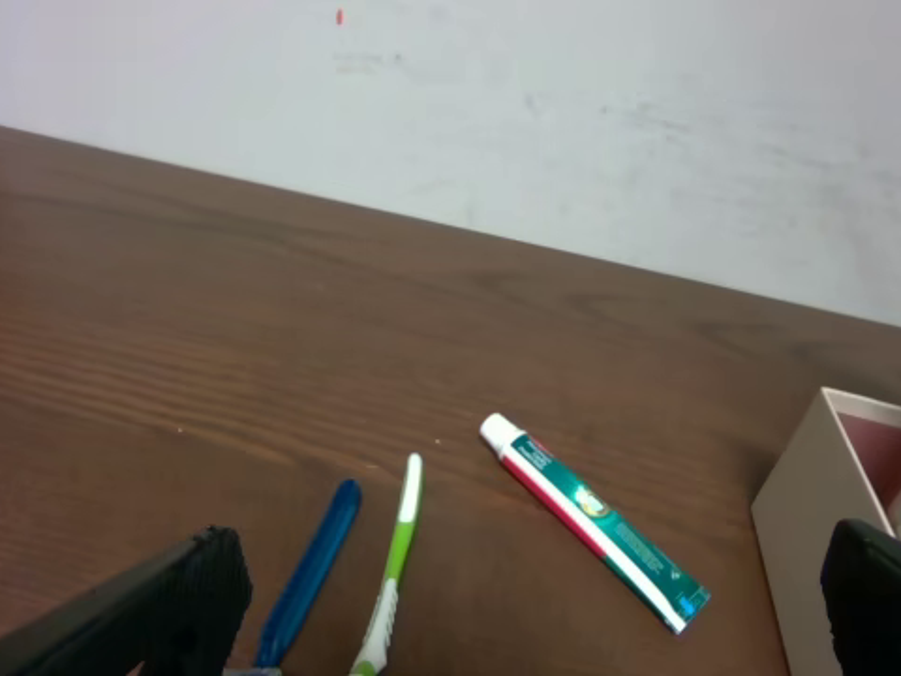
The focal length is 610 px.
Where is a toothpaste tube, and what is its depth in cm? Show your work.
Pixel: (663, 584)
Edge pixels: (490, 416), (693, 613)
Size in the image = √((693 − 490)² + (613 − 416)²) = 283 px
Real size ≈ 14.4 cm
Distance = focal length × real size / size in the image = 610 × 14.4 / 283 = 31.0 cm
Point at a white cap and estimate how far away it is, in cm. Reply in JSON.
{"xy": [498, 430], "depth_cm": 34.2}
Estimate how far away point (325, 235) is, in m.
0.54
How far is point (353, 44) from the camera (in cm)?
52.9
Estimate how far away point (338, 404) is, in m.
0.36
